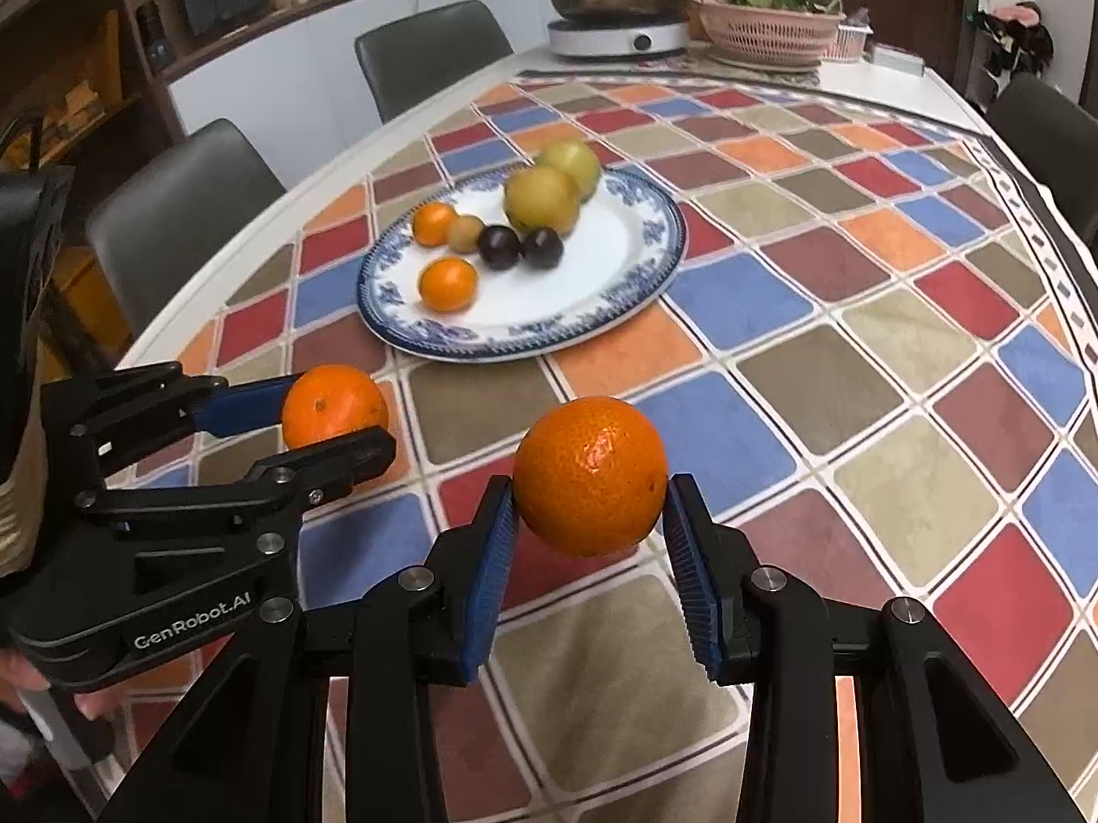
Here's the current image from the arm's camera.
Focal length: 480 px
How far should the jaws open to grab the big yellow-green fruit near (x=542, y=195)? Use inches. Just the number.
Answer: 1.9
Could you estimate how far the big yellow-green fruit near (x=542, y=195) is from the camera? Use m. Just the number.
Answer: 0.287
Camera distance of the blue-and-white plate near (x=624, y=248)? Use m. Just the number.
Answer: 0.297
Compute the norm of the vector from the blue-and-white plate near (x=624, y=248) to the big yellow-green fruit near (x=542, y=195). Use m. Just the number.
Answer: 0.061
